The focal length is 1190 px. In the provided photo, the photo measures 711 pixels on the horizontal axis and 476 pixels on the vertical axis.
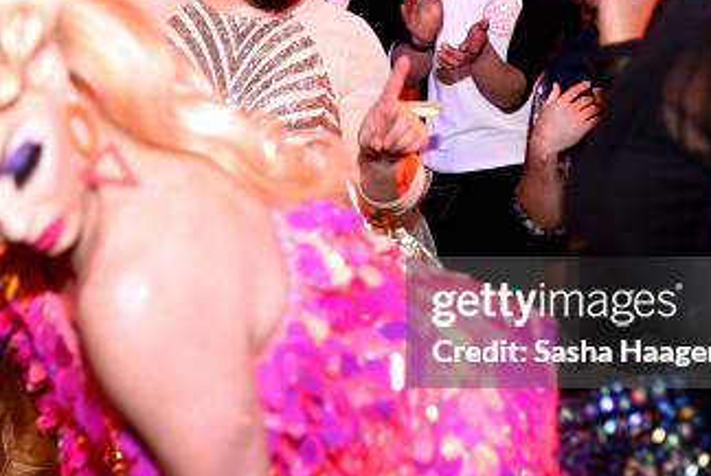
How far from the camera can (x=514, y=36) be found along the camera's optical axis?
12.1 feet

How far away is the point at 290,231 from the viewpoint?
4.65ft

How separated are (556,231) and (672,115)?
5.32 feet

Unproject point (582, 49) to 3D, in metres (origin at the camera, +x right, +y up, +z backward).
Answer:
(0.59, 0.49, -3.10)

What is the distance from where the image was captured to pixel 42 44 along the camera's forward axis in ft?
3.88

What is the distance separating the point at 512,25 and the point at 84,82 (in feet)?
8.54

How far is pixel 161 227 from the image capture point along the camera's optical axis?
1.21 m

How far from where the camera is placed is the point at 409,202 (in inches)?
89.8

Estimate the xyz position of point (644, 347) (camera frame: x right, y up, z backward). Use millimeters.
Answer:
(345, -131, -1462)

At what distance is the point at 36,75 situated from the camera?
1.17 m

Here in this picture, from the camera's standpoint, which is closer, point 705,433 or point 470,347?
point 705,433

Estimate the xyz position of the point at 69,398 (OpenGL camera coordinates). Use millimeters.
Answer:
(-379, -212, -1572)

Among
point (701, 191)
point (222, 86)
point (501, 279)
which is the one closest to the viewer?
point (701, 191)

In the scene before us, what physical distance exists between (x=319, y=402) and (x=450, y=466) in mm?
202

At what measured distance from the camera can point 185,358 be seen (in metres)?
1.17

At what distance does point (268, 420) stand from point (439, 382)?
0.27m

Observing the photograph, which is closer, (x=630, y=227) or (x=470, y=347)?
(x=630, y=227)

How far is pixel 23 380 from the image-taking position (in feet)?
8.11

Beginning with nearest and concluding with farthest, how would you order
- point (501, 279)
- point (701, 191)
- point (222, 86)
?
point (701, 191)
point (222, 86)
point (501, 279)

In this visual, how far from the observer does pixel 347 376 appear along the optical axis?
4.64ft

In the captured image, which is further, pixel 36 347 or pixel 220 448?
pixel 36 347

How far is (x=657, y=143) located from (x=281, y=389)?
0.48m

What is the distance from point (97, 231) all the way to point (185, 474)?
268mm
